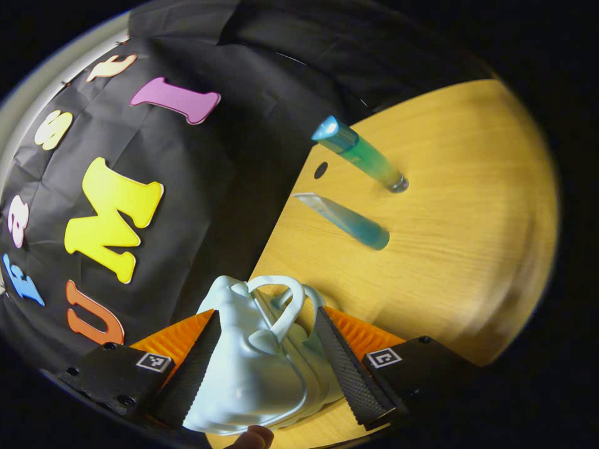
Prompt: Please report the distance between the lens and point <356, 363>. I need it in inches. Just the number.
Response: 2.7

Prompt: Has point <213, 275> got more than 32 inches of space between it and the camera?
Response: Nope

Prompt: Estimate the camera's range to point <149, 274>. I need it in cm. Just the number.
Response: 41.7

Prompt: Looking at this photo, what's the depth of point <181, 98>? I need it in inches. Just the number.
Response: 16.2

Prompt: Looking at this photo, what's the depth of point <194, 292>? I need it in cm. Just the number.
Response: 47.3

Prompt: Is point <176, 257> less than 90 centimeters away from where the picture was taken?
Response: Yep

